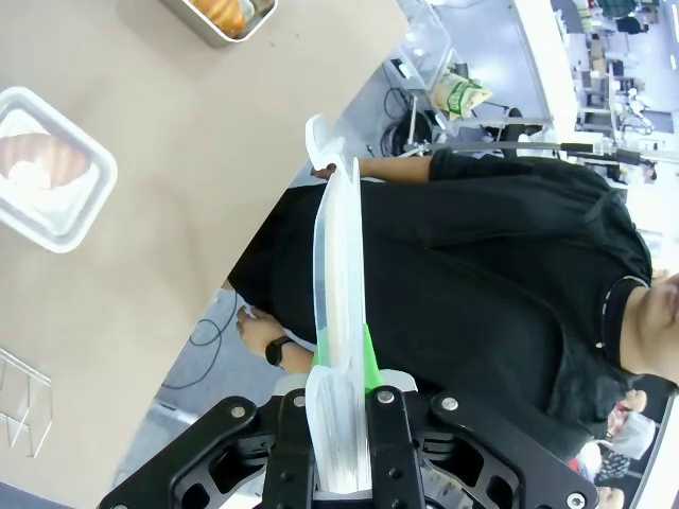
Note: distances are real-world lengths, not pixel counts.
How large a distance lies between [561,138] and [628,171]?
11.617 feet

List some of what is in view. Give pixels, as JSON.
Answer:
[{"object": "lid", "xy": [337, 276]}]

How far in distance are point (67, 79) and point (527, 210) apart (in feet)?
2.06

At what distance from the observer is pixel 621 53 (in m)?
3.70

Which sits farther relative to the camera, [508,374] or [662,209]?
[662,209]

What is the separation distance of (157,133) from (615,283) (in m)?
0.65

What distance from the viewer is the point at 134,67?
42.5 centimetres

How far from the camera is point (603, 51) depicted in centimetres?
389.2

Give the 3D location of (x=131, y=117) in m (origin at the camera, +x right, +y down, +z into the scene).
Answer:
(-0.278, -0.196, 0.440)

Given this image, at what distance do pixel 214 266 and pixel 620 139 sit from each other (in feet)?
20.21

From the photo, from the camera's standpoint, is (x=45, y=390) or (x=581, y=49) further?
(x=581, y=49)

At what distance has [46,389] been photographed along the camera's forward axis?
0.40m

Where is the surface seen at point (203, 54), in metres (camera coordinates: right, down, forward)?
(-0.201, -0.308, 0.490)

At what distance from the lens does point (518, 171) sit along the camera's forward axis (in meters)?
0.55

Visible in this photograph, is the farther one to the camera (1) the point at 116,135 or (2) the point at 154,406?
(2) the point at 154,406

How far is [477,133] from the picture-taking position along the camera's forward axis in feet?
8.47

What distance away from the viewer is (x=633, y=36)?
339.0 centimetres

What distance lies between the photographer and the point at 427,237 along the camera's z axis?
537mm
